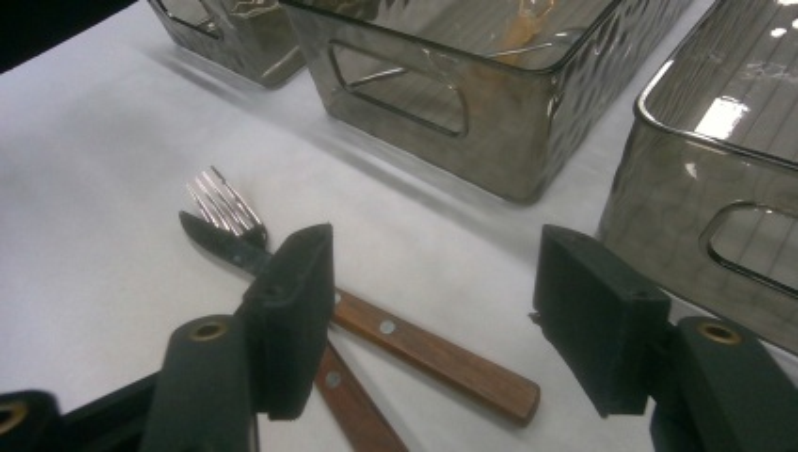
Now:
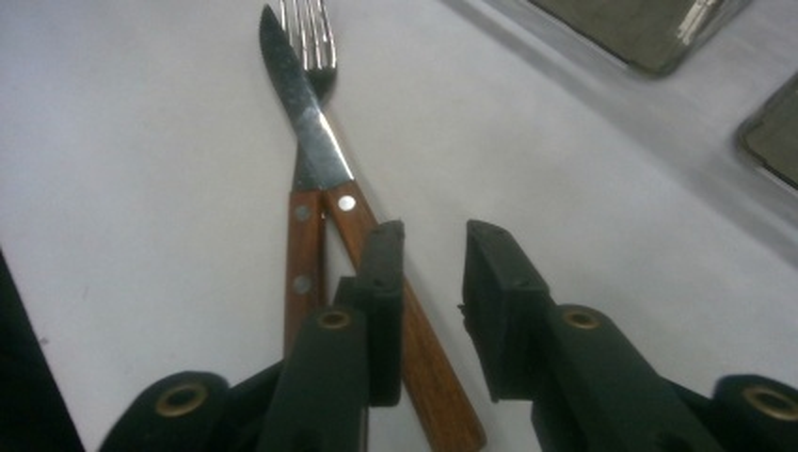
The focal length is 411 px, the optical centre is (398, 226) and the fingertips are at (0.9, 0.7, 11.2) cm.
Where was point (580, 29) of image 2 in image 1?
[462, 175]
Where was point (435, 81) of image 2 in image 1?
[350, 230]
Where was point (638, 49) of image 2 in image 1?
[509, 185]
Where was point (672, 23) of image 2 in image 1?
[531, 163]
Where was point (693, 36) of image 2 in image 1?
[544, 171]
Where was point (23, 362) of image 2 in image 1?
out of view
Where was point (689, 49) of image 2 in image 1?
[545, 180]
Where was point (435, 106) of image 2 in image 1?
[352, 251]
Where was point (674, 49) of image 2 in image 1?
[534, 182]
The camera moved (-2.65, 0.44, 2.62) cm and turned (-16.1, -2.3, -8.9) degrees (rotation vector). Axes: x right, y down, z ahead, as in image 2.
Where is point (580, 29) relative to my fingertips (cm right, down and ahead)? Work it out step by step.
In image 1: (462, 175)
Lens distortion: small
With the camera's turn undone = (462, 175) rotated by (16.1, 2.3, 8.9) degrees = (502, 63)
Disparity in x = 502 − 580 = -78 px
Pixels from centre = 502 − 398 = 104 px
Depth = (focal length × move right − pixels from centre × move ahead) ÷ disparity = (411 × (-2.65) − 104 × 2.62) ÷ (-78) = (-1089.15 − 272.48) ÷ (-78) = -1361.63 ÷ (-78) = 17.5 cm
Right of the camera = (x − centre x) × depth ÷ focal length = (580 − 398) × 17.5 ÷ 411 = 7.7 cm
Down from the camera = (y − centre y) × depth ÷ focal length = (29 − 226) × 17.5 ÷ 411 = -8.4 cm
From the fingertips = (right, down, depth) − fingertips = (7.7, -8.4, 17.5) − (0.9, 0.7, 11.2) = (6.8, -9.1, 6.3) cm
Between the fingers? no
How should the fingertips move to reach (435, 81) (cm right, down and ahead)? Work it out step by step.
In image 1: (350, 230)
Lens distortion: small
With the camera's turn undone = (350, 230) rotated by (16.1, 2.3, 8.9) degrees = (374, 106)
Disparity in x = 374 − 435 = -61 px
Pixels from centre = 374 − 398 = -24 px
Depth = (focal length × move right − pixels from centre × move ahead) ÷ disparity = (411 × (-2.65) − (-24) × 2.62) ÷ (-61) = (-1089.15 − (-62.88)) ÷ (-61) = -1026.27 ÷ (-61) = 16.8 cm
Right of the camera = (x − centre x) × depth ÷ focal length = (435 − 398) × 16.8 ÷ 411 = 1.5 cm
Down from the camera = (y − centre y) × depth ÷ focal length = (81 − 226) × 16.8 ÷ 411 = -5.9 cm
From the fingertips = (right, down, depth) − fingertips = (1.5, -5.9, 16.8) − (0.9, 0.7, 11.2) = (0.6, -6.6, 5.6) cm
Between the fingers? no
